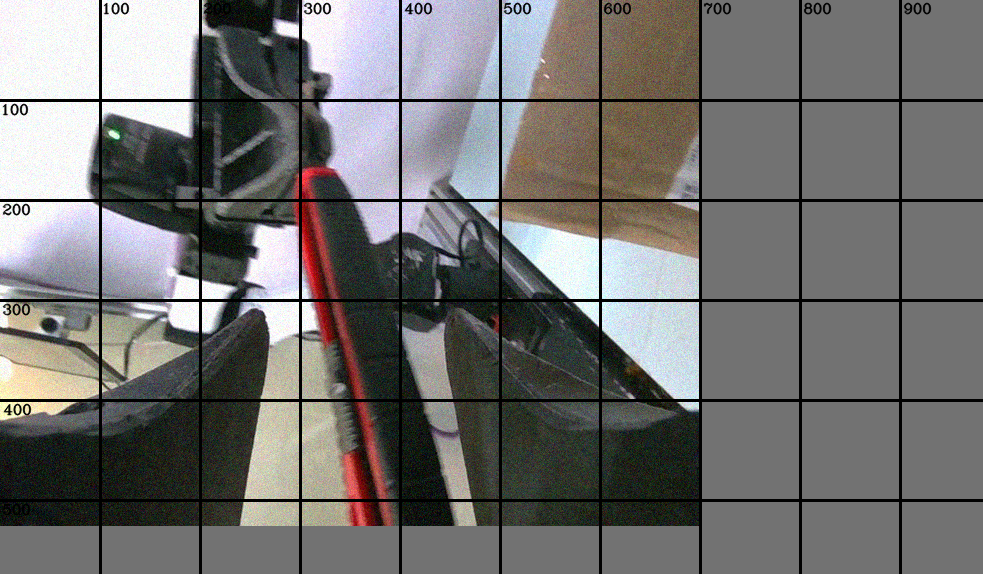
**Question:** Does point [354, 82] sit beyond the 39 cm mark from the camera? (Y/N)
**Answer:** Y.

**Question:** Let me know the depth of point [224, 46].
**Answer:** 24.0 cm.

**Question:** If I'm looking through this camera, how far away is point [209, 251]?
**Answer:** 35.9 cm.

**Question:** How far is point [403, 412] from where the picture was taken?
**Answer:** 12.9 cm.

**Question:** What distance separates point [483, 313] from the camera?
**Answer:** 48.8 cm.

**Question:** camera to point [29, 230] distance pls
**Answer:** 73.8 cm.

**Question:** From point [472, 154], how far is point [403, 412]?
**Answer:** 57.1 cm.

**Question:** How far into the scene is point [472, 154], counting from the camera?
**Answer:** 64.6 cm.

